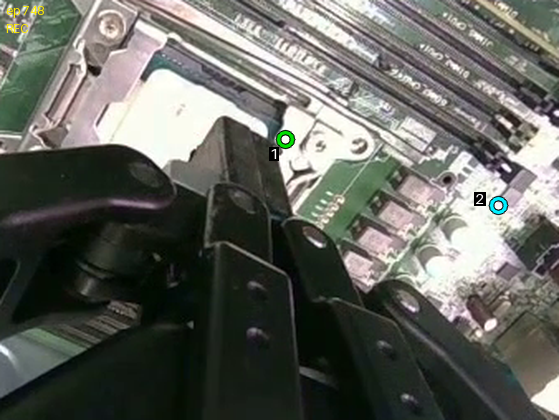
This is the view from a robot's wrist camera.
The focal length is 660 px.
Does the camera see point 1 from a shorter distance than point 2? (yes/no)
Yes
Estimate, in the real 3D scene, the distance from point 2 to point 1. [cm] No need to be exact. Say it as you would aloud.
Eight centimetres
